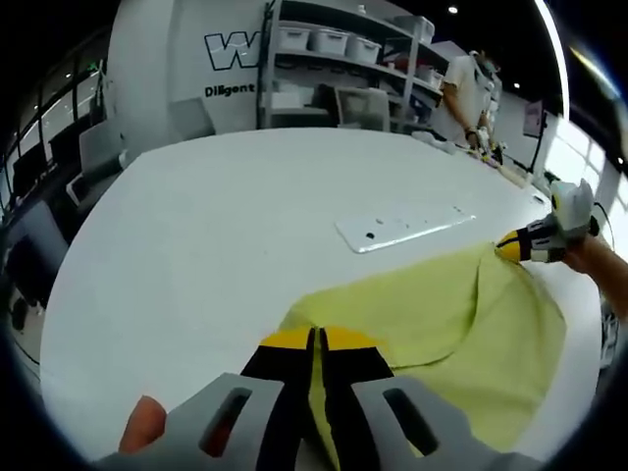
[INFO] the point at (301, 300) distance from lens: 161 millimetres
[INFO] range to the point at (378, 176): 391 millimetres
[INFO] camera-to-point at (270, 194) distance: 294 millimetres
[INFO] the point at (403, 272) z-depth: 192 millimetres
